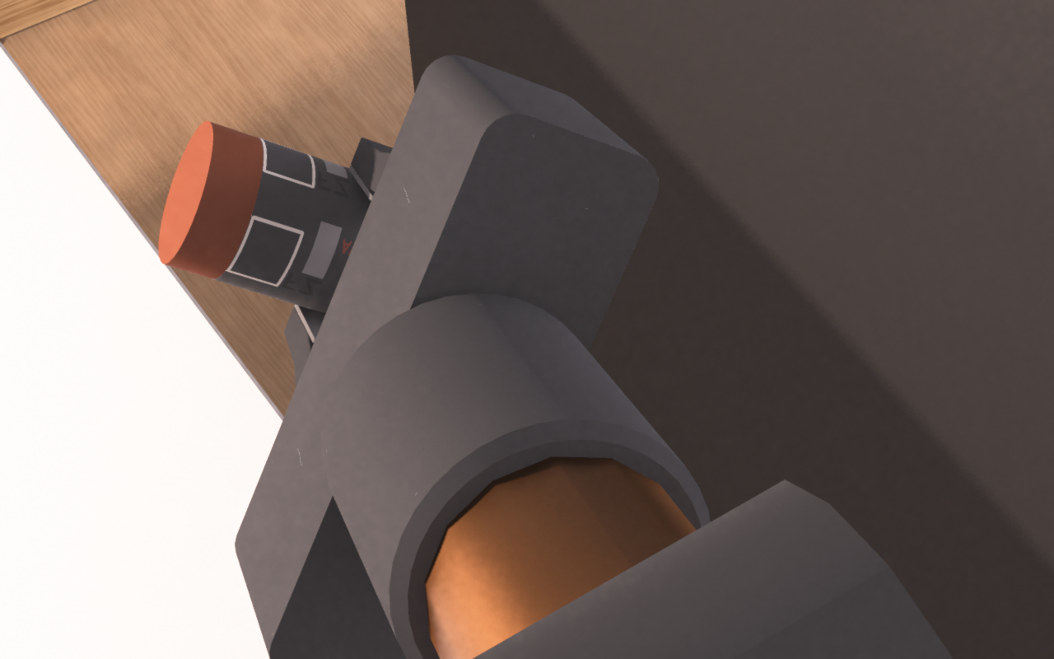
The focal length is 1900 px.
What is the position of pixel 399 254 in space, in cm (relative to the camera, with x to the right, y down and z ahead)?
(-3.0, -1.8, 44.7)

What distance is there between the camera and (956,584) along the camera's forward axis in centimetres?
130.4

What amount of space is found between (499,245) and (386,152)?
10.3 cm

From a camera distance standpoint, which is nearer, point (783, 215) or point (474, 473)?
point (474, 473)

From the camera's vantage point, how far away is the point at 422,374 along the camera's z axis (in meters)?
0.398

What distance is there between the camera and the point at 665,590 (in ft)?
0.986

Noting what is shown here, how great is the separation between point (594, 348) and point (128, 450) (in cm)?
86.4

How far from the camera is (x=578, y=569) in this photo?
1.079ft

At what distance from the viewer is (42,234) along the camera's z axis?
3.030 ft

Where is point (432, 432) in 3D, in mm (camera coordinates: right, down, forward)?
(-19, 21, 377)

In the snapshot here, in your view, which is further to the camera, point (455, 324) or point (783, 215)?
point (783, 215)

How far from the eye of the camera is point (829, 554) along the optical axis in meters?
0.297

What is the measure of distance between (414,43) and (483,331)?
125.2 cm

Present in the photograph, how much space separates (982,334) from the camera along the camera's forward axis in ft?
3.474

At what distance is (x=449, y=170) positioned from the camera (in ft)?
1.418

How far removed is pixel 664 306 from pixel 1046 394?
481 millimetres

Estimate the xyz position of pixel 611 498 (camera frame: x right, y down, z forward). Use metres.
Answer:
(0.016, 0.031, 0.351)

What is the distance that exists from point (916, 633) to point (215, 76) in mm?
1701

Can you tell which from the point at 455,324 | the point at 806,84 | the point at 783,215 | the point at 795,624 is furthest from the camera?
the point at 783,215

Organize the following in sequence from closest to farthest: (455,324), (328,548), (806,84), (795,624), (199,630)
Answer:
1. (795,624)
2. (455,324)
3. (328,548)
4. (199,630)
5. (806,84)

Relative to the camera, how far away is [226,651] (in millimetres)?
836

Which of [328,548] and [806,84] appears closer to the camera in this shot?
[328,548]

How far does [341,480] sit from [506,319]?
0.050m
